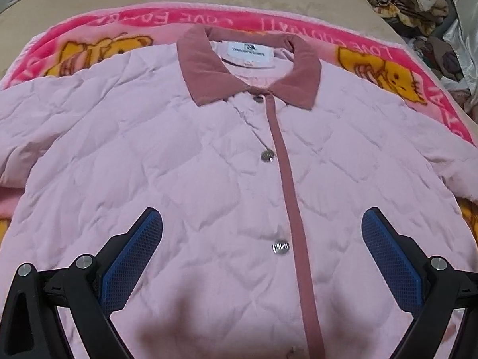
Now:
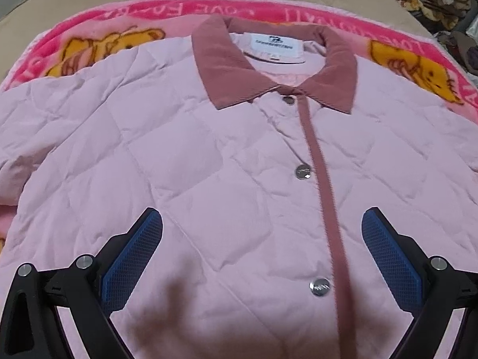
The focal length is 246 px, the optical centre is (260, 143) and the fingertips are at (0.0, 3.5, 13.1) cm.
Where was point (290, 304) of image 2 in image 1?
[256, 258]
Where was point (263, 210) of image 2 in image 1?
[234, 184]
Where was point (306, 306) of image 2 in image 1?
[268, 259]
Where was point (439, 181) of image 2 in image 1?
[392, 167]
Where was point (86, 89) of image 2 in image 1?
[86, 87]
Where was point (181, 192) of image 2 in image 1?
[169, 170]
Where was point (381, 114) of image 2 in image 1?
[340, 111]
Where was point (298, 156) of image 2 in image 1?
[264, 144]
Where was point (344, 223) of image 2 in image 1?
[301, 197]
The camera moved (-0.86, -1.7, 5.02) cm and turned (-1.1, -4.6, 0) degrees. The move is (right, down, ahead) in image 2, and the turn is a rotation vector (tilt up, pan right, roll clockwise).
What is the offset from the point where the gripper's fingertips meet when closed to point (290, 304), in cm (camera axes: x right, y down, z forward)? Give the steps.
Match in image 1: (256, 258)
Lens distortion: too large to triangulate
Depth by eye ≈ 14.4 cm
Right of the camera ≈ 2.1 cm
Down from the camera ≈ 11.2 cm
Offset = (right, down, depth) - fingertips = (2.1, 11.2, 14.4) - (0.0, 3.5, 13.1) = (2.1, 7.7, 1.3) cm
Is that point where the fingertips would close? no
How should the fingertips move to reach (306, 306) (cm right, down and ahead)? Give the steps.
Match in image 1: (268, 259)
Lens distortion: too large to triangulate
Depth by eye ≈ 14.4 cm
Right of the camera ≈ 3.2 cm
Down from the camera ≈ 11.6 cm
Offset = (right, down, depth) - fingertips = (3.2, 11.6, 14.4) - (0.0, 3.5, 13.1) = (3.2, 8.1, 1.3) cm
Is that point where the fingertips would close? no
